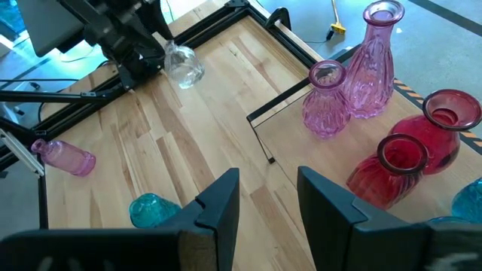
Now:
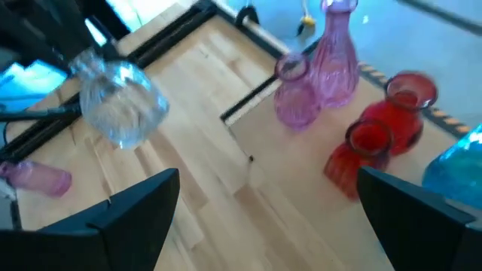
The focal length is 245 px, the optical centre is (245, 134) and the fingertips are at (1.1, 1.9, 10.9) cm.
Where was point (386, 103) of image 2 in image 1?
[423, 120]
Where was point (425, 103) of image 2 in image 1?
[466, 124]
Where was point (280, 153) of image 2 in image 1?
[304, 159]
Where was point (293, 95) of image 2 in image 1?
[323, 103]
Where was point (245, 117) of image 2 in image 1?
[270, 120]
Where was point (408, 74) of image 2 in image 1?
[450, 93]
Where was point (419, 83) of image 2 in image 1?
[461, 102]
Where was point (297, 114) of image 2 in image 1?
[326, 122]
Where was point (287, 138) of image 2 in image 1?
[312, 145]
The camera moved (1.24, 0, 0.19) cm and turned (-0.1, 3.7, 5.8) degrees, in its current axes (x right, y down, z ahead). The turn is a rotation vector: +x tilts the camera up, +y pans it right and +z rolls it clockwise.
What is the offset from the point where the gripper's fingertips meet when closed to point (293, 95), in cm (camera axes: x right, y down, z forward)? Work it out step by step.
Same point in image 1: (323, 103)
Lens distortion: small
Corrected for the turn = (323, 103) rotated by (0.1, -3.7, -5.8) degrees = (302, 96)
Shift in x = 302 - 293 = 9 px, too small to triangulate
Depth by eye ≈ 29.0 cm
Right of the camera = (x - centre x) * depth / focal length = (293 - 245) * 29.0 / 245 = 5.7 cm
Down from the camera = (y - centre y) * depth / focal length = (95 - 134) * 29.0 / 245 = -4.6 cm
From the fingertips = (right, down, depth) - fingertips = (5.7, -4.6, 29.0) - (1.1, 1.9, 10.9) = (4.6, -6.5, 18.1) cm
Is that point where the fingertips would close? no
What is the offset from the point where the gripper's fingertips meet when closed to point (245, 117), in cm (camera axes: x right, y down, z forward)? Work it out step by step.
Same point in image 1: (270, 120)
Lens distortion: small
Corrected for the turn = (270, 120) rotated by (0.1, -3.7, -5.8) degrees = (253, 118)
Shift in x = 253 - 245 = 8 px, too small to triangulate
Depth by eye ≈ 37.4 cm
Right of the camera = (x - centre x) * depth / focal length = (245 - 245) * 37.4 / 245 = 0.0 cm
Down from the camera = (y - centre y) * depth / focal length = (117 - 134) * 37.4 / 245 = -2.6 cm
From the fingertips = (right, down, depth) - fingertips = (0.0, -2.6, 37.4) - (1.1, 1.9, 10.9) = (-1.1, -4.5, 26.5) cm
Is that point where the fingertips would close? no
